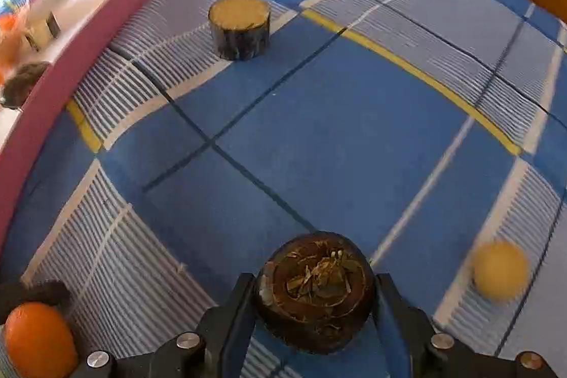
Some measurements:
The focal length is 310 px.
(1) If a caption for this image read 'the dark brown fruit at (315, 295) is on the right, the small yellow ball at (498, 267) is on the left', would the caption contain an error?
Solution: yes
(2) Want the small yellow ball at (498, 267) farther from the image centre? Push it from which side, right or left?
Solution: left
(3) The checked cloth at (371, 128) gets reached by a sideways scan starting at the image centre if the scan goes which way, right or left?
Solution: right
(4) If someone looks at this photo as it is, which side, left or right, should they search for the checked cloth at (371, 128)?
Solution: right
